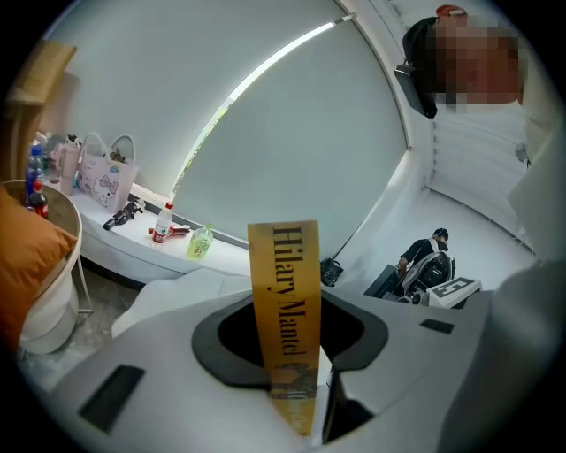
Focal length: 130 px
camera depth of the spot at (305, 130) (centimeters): 52
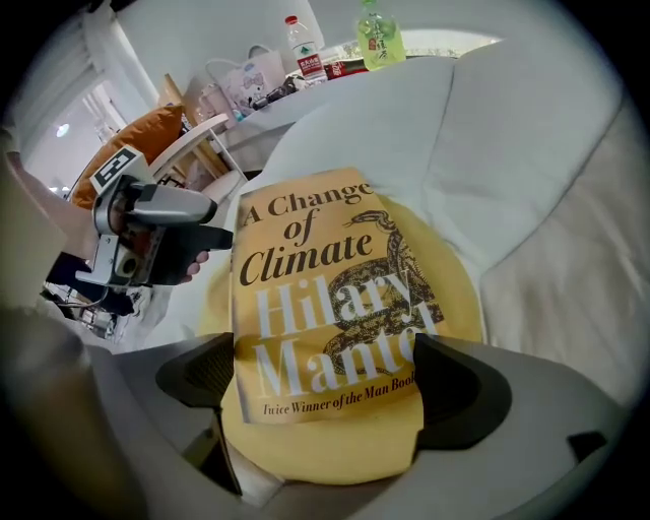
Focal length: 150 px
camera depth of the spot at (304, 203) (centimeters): 13
